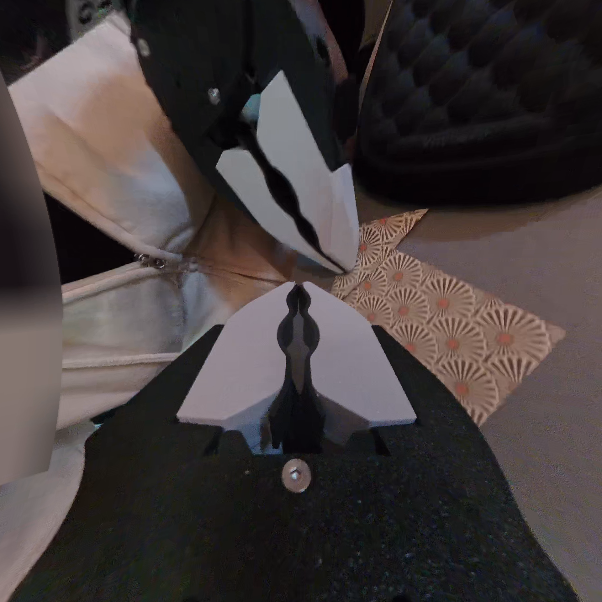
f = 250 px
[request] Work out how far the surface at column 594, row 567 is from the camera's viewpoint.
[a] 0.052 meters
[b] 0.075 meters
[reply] [b] 0.075 meters
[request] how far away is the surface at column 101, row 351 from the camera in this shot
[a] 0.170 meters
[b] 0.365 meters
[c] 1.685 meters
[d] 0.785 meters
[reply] [a] 0.170 meters
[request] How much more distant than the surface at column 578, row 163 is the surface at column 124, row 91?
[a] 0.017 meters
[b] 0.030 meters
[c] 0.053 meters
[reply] [c] 0.053 meters
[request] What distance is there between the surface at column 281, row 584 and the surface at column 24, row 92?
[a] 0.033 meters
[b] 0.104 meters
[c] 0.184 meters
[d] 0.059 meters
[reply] [c] 0.184 meters
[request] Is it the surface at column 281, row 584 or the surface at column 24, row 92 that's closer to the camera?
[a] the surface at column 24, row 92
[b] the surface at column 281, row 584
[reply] [b] the surface at column 281, row 584
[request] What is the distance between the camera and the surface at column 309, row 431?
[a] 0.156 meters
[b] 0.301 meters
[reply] [a] 0.156 meters
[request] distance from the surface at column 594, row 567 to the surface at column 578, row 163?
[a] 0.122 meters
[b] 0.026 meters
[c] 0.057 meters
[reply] [a] 0.122 meters
